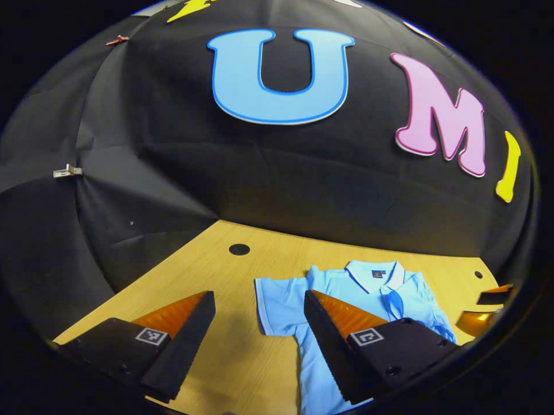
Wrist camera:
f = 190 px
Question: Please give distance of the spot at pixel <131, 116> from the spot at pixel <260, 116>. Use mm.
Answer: 426 mm

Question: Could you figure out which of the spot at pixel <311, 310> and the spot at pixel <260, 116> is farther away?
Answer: the spot at pixel <260, 116>

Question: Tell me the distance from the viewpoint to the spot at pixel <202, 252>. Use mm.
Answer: 435 mm

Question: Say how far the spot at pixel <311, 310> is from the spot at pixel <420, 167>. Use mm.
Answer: 407 mm

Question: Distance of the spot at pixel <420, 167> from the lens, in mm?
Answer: 318 mm

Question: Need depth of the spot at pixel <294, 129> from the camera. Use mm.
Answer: 346 mm

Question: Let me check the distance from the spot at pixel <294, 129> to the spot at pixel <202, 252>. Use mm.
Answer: 392 mm

